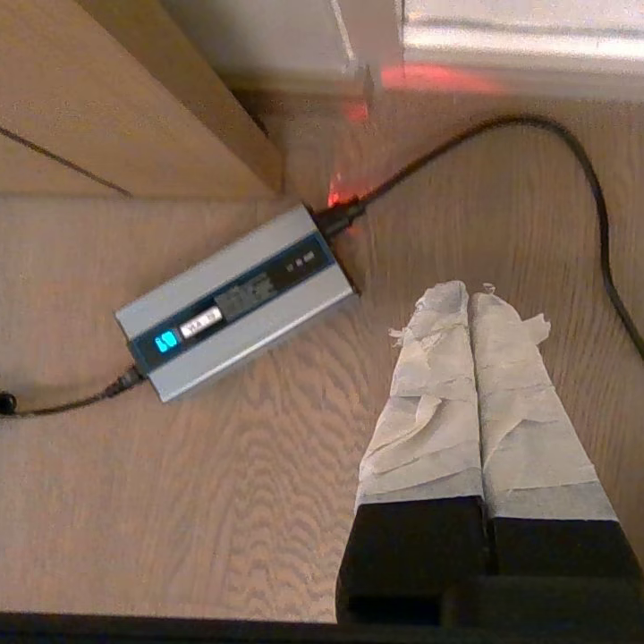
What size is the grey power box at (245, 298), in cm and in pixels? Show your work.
Actual size ≈ 22.5 cm
Opposite edges: (137, 362), (329, 249)
Size in pixels = √((329 - 137)² + (362 - 249)²) = 223 px
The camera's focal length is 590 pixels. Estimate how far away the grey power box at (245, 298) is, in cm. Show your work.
Distance from the camera = focal length · actual size / size in pixels = 590 · 22.5 / 223 = 59.5 cm
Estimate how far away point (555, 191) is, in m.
0.634
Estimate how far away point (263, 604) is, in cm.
63.1
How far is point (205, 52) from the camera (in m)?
0.538
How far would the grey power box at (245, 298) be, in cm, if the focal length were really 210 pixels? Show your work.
Distance from the camera = focal length · actual size / size in pixels = 210 · 22.5 / 223 = 21.2 cm
